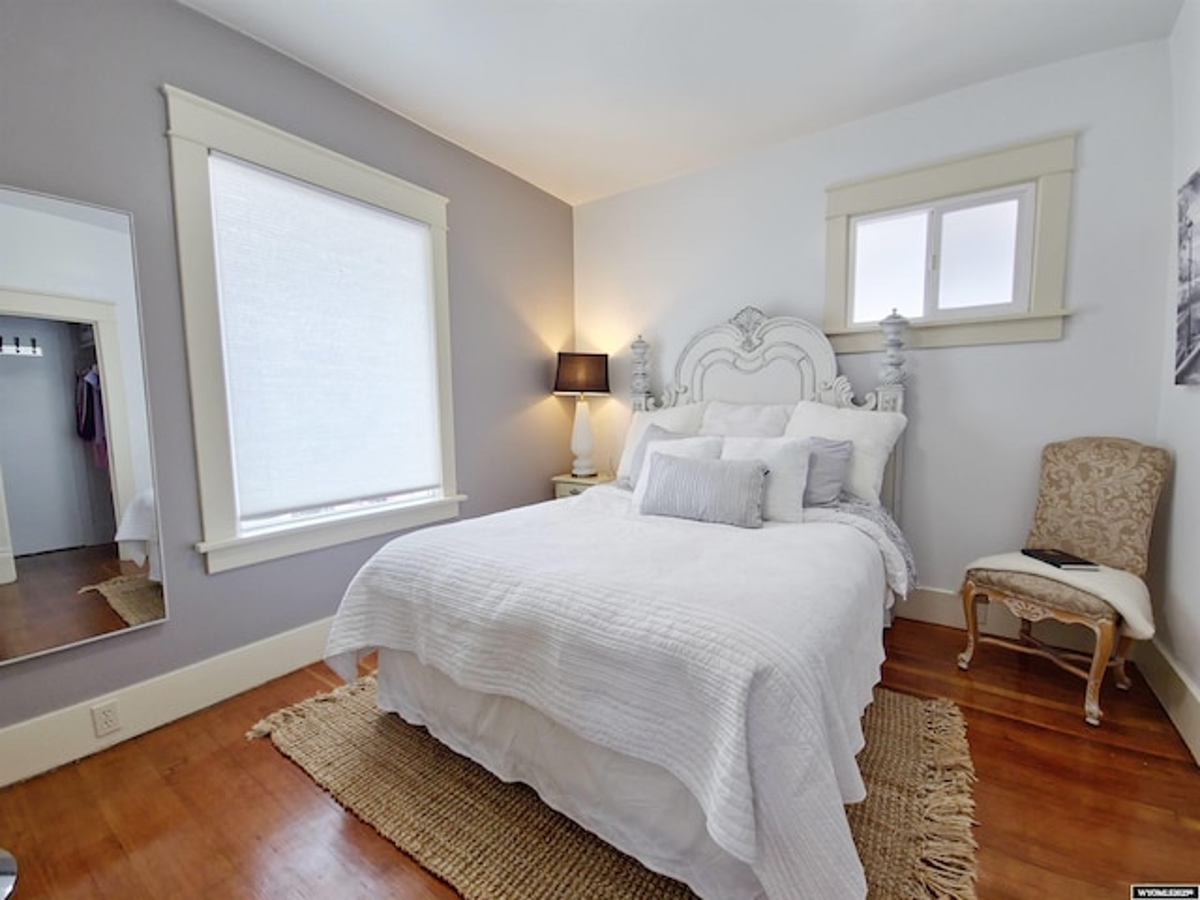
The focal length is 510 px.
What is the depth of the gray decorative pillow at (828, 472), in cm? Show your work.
Opposite edges: (831, 438), (825, 506)
Actual span ≈ 30.4 cm
Apparent span = √((831 - 825)² + (506 - 438)²) = 68 px
Depth = focal length × actual span / apparent span = 510 × 30.4 / 68 = 228.0 cm
